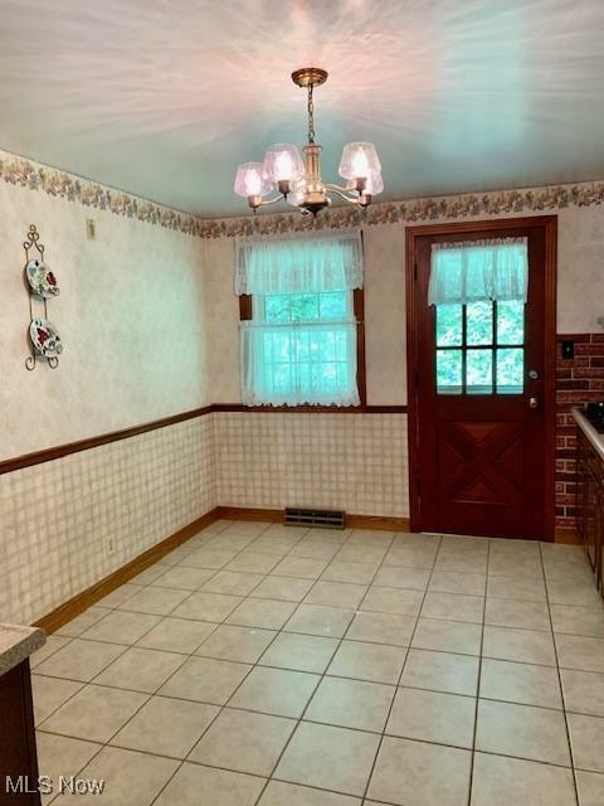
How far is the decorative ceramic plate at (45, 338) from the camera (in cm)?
313.5
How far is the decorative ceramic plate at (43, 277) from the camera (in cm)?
310.9
